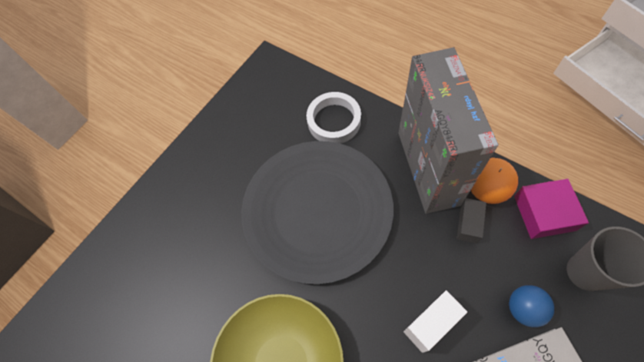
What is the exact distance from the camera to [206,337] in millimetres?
628

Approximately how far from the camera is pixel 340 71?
201.2cm

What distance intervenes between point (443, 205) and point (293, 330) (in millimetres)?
303

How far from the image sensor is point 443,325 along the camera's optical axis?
55.0 centimetres

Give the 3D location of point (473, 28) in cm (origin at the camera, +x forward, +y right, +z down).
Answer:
(206.2, 75.5, -76.0)

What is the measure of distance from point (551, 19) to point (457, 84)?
1903mm

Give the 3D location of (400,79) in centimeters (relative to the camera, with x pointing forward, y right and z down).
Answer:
(196.3, 37.3, -48.1)

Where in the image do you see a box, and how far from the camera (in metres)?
(550, 208), 0.632 metres

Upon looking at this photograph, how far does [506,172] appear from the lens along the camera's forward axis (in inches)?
24.91

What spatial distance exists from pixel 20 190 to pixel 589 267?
2.163 m

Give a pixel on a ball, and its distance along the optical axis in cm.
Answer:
(531, 306), 56.1 cm

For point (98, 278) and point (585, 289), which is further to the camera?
point (98, 278)

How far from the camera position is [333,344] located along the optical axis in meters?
0.578

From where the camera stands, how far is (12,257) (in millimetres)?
1645

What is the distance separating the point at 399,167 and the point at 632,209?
4.611 feet

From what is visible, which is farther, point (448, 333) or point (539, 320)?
point (448, 333)

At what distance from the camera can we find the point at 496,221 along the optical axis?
0.669 meters

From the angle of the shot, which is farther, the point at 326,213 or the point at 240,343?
the point at 326,213

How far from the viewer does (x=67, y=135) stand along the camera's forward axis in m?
1.941

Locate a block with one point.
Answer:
[471, 220]
